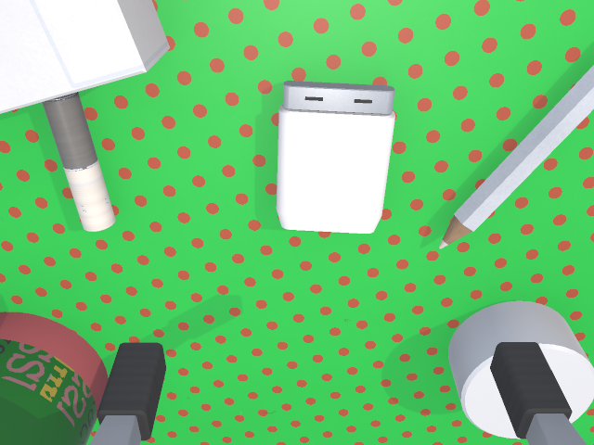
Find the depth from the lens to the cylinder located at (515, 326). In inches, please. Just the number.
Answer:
7.5
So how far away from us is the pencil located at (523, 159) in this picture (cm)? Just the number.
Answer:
16.6
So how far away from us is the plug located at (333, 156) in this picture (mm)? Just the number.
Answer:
167
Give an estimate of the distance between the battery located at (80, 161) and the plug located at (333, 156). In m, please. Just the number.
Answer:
0.076
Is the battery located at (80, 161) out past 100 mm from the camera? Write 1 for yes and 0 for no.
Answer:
1
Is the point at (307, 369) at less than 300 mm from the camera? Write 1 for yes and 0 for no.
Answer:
1
